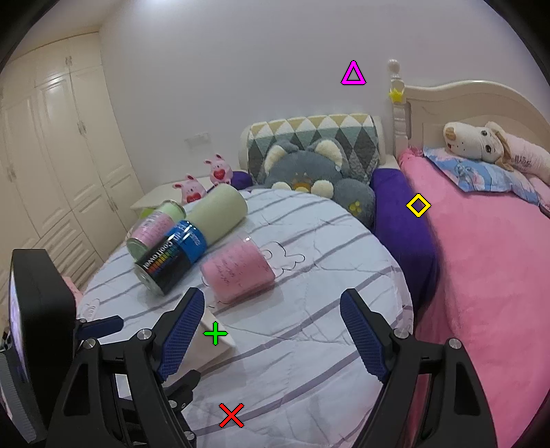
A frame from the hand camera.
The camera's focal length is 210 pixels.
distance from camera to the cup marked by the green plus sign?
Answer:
0.156 m.
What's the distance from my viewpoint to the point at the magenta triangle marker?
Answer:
0.762 m.
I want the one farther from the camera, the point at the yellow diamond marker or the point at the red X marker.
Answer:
The point at the yellow diamond marker.
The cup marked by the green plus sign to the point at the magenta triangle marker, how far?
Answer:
1.165 m.
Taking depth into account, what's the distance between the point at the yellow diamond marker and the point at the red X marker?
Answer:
0.707 m.
